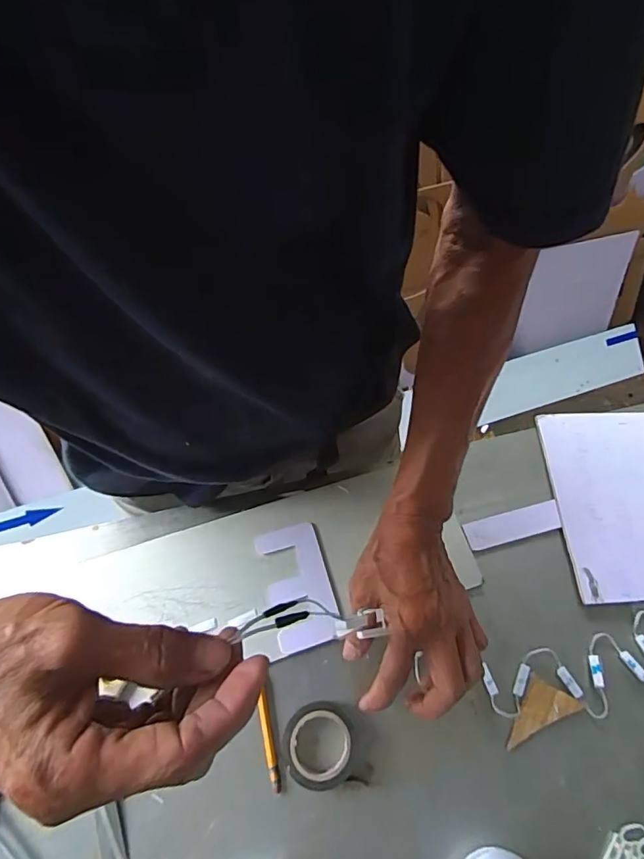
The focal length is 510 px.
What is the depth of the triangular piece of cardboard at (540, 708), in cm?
43.2
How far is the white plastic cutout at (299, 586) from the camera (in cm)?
46.9
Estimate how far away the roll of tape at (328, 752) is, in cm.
41.1
